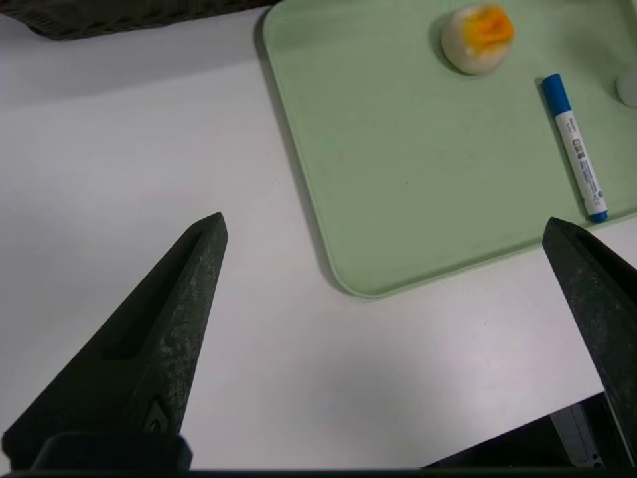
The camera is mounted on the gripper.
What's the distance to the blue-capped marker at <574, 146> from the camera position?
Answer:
Close to 37.9 cm.
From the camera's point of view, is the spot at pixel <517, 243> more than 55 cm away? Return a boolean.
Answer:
False
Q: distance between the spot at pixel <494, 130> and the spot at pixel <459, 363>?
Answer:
21.4 cm or so.
